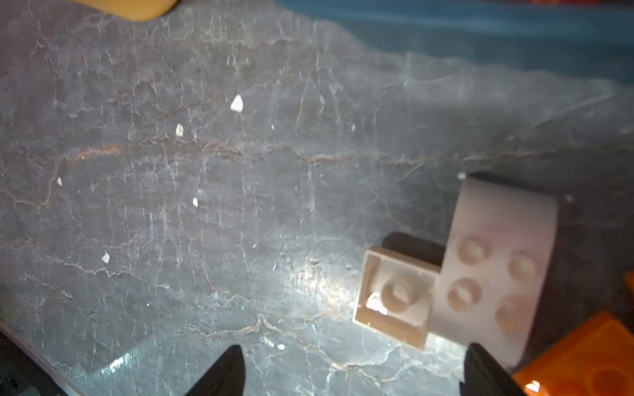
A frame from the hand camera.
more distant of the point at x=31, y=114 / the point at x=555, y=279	The point at x=31, y=114.
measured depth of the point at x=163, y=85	20.8 centimeters.
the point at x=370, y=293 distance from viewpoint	13.2 centimeters.
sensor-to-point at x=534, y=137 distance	10.8 centimeters.
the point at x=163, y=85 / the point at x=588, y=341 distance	24.8 centimeters.
